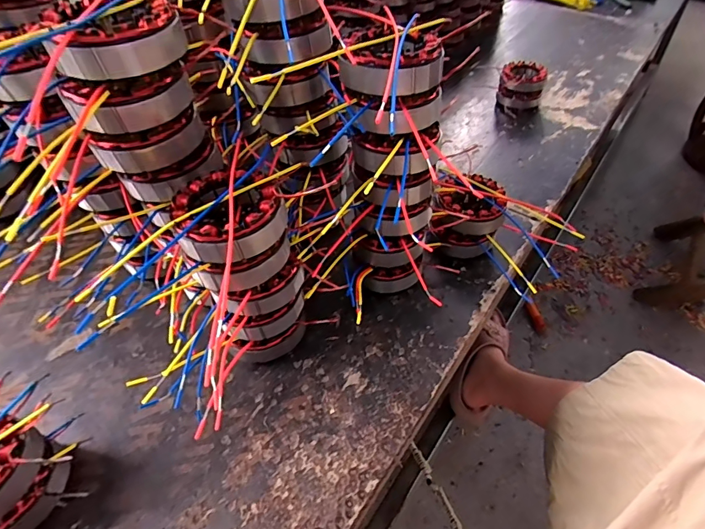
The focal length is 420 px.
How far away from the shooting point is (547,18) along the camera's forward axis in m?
1.112

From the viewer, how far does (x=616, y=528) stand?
39.8 cm

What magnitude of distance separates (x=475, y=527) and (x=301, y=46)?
2.830ft

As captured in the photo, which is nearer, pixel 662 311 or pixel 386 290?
pixel 386 290

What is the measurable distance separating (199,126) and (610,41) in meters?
1.067

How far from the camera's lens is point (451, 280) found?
0.509m

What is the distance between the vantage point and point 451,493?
83.2 cm

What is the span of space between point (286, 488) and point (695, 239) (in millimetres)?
1296

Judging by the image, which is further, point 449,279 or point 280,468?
point 449,279

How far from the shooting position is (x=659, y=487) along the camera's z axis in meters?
0.392

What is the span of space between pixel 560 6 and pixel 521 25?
0.565 feet

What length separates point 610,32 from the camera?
1017 mm

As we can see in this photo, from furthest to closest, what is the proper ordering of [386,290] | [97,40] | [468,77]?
[468,77] → [386,290] → [97,40]

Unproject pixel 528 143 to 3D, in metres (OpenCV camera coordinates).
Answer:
(0.310, -0.212, 0.702)

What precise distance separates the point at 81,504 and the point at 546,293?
1.064 meters

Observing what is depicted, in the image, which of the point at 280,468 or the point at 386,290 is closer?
the point at 280,468

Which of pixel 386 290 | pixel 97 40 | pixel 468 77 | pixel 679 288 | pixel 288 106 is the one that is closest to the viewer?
pixel 97 40

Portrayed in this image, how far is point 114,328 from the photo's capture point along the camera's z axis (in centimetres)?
50.1

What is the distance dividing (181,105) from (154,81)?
0.030m

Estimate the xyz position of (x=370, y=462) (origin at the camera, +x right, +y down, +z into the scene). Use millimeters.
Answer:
(18, 177, 371)

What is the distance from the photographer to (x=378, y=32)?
14.32 inches

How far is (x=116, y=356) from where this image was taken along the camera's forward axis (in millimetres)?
471

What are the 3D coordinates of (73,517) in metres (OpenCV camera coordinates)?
(-0.226, 0.208, 0.368)
